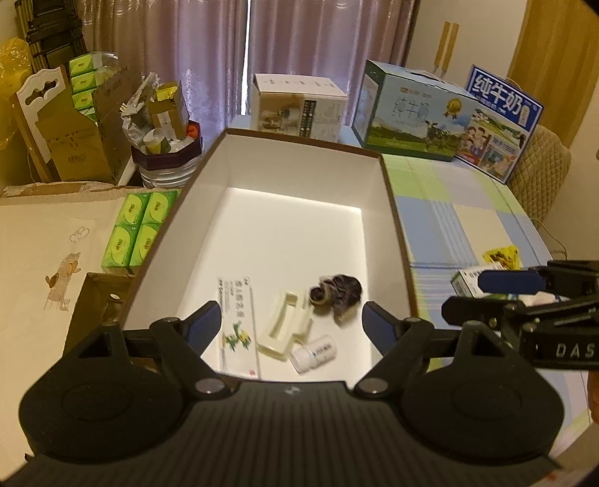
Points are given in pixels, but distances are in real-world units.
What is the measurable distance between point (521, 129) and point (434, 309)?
58.8 cm

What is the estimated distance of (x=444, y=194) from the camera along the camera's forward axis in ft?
1.823

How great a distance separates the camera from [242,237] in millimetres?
406

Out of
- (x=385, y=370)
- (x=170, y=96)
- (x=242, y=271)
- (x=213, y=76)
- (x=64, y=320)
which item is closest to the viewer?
(x=385, y=370)

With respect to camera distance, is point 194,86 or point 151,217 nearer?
point 151,217

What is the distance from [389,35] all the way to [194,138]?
3.564 ft

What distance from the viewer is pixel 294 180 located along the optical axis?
0.452 meters

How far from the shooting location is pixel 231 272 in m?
0.363

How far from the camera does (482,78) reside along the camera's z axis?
1.667 ft

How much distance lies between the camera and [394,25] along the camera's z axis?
1.038 meters

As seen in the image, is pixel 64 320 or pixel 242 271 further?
pixel 64 320

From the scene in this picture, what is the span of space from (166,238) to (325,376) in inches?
8.84

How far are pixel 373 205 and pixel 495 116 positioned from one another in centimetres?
51.9

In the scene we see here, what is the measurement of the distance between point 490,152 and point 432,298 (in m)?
0.538

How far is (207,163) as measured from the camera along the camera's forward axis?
345mm

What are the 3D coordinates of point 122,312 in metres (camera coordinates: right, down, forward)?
(-0.138, 0.062, 0.191)

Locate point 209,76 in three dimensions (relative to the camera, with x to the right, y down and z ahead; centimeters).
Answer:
(-46.0, -88.3, 131.2)

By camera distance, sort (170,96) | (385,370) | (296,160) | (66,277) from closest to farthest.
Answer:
(385,370)
(296,160)
(66,277)
(170,96)

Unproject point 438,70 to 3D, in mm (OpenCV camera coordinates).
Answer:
(605, -685, 887)

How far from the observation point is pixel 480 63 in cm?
63.6

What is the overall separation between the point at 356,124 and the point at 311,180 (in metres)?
0.317

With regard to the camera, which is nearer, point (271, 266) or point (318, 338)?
point (318, 338)

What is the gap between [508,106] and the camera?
0.506 m
